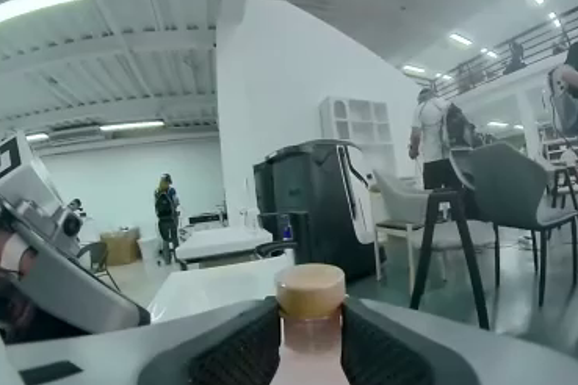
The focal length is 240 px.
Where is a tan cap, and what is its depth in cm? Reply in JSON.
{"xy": [310, 287], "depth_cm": 9.9}
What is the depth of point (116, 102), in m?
3.29
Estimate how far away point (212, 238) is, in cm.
129.0
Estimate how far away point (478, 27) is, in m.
5.28
